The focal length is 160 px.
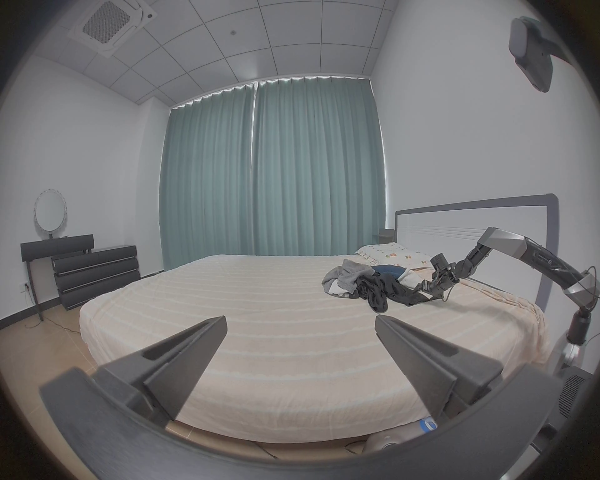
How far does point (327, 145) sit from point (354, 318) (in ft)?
6.479

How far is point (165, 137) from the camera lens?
1.967 m

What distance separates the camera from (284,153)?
1.884 meters

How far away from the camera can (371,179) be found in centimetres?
186.1

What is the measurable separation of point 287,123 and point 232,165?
91.0cm

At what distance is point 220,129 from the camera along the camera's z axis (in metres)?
1.908

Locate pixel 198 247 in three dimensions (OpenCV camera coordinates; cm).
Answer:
(-146.4, 12.5, 211.4)

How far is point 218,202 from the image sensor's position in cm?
202.0

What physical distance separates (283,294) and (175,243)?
2324 mm

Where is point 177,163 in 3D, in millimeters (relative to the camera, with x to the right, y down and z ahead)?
(-1895, -1173, 2005)

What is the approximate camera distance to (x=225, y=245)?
6.804 ft

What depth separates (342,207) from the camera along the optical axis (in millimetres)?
1909

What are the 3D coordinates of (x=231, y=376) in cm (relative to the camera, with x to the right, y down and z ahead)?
(-15.2, 31.0, 27.9)

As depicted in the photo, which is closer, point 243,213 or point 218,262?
point 218,262

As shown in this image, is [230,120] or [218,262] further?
[230,120]

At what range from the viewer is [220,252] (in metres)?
2.092

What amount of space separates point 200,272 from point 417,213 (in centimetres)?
178.5

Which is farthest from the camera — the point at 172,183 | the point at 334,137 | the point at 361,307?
the point at 172,183

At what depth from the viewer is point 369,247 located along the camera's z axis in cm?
146.5

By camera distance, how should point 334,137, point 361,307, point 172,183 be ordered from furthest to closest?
point 172,183, point 334,137, point 361,307

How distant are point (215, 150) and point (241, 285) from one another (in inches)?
81.06

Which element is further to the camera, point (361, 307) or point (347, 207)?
point (347, 207)

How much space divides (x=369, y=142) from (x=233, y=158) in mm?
1800
